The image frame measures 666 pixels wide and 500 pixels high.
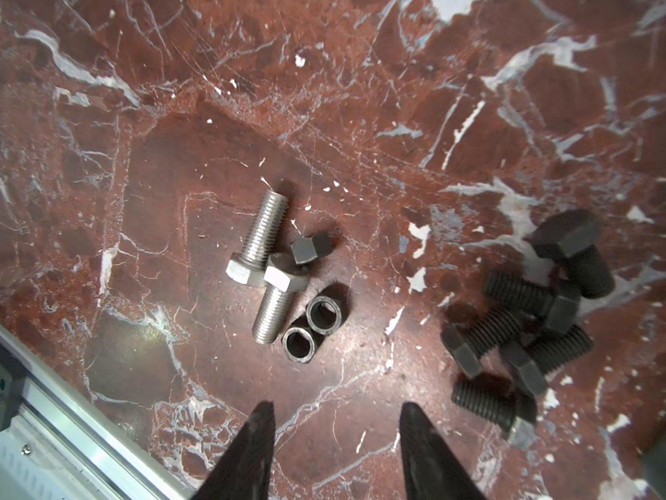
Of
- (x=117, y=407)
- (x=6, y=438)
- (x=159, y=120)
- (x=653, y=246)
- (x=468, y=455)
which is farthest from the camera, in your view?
(x=6, y=438)

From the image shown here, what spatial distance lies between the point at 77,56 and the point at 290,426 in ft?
0.906

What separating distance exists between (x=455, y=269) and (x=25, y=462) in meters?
0.414

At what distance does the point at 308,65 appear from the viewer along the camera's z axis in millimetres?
154

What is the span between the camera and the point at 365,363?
166 mm

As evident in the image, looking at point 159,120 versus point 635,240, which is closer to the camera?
point 635,240

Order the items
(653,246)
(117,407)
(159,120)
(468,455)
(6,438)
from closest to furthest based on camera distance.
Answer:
1. (653,246)
2. (468,455)
3. (159,120)
4. (117,407)
5. (6,438)

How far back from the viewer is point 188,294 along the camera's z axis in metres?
0.197

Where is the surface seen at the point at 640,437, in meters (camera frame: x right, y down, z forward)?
(0.142, 0.080, 0.131)

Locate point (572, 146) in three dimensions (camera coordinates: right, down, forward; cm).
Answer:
(10.5, -4.2, 12.5)

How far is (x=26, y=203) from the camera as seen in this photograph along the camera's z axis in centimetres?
23.4

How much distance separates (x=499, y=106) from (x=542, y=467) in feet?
0.551

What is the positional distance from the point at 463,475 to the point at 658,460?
0.433ft

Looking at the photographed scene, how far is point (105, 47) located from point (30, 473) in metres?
0.358

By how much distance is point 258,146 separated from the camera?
0.168 meters

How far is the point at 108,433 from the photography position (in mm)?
239

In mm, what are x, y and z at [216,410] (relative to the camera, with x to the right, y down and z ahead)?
(-82, 105, 203)

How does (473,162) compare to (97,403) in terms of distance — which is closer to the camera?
(473,162)

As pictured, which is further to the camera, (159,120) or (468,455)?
(159,120)

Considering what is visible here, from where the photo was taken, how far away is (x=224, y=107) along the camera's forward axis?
0.172m

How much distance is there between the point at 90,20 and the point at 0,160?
141 millimetres

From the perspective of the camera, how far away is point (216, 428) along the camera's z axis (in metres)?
0.205

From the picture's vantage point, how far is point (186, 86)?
177mm
